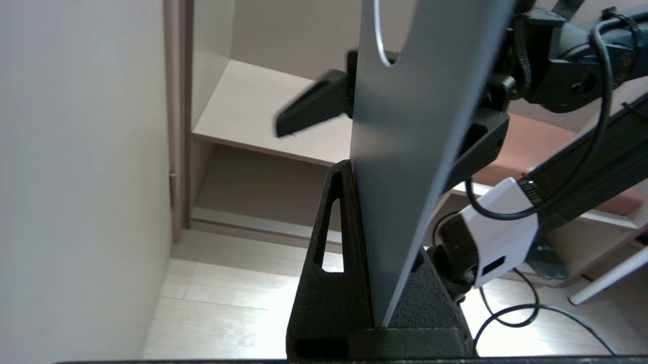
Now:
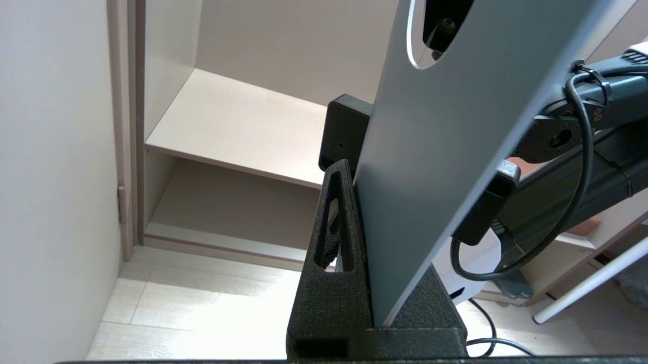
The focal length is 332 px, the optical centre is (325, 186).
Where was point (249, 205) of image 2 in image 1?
[284, 190]
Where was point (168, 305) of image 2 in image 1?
[215, 283]
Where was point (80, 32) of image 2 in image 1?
[144, 32]
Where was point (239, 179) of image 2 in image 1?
[273, 165]
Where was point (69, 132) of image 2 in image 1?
[136, 123]
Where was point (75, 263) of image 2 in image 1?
[140, 242]
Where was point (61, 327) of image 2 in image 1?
[131, 298]
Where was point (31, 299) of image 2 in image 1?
[112, 270]
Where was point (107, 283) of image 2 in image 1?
[161, 263]
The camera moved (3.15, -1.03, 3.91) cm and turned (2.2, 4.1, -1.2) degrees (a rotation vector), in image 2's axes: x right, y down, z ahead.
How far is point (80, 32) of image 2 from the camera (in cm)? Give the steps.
Match in image 1: (144, 32)
Lens distortion: small
Corrected for the turn = (144, 32) rotated by (-2.2, -4.1, 1.2) degrees = (119, 37)
Disparity in x = 119 - 80 = 39 px
Pixels from centre = 119 - 325 = -206 px
Depth = (focal length · move right - pixels from centre · move ahead) / disparity = (332 · 3.15 - (-206) · 3.91) / 39 = (1045.8 - (-805.46)) / 39 = 1851.26 / 39 = 47.5 cm
